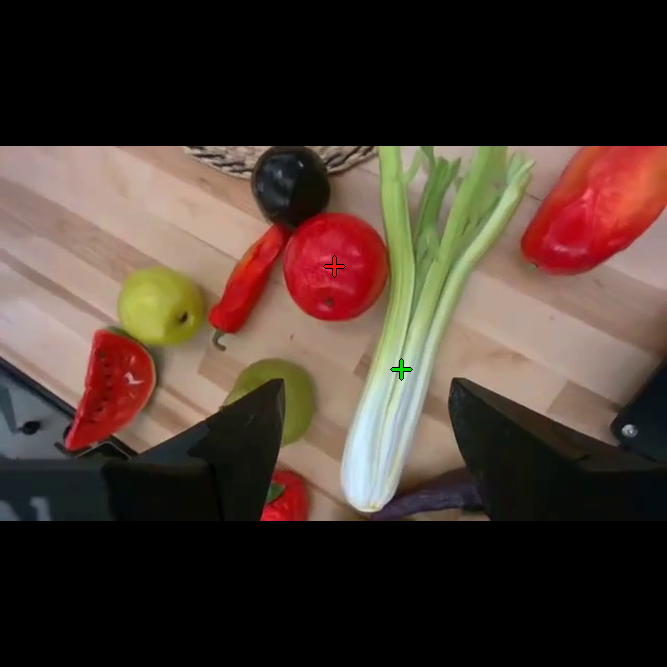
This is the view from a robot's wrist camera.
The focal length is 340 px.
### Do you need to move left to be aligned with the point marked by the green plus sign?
no

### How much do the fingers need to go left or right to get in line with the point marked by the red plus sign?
left: 12 mm

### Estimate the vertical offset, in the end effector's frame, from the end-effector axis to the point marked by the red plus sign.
up: 16 mm

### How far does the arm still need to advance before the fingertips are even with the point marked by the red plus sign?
140 mm

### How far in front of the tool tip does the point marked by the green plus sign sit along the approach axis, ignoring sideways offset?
149 mm

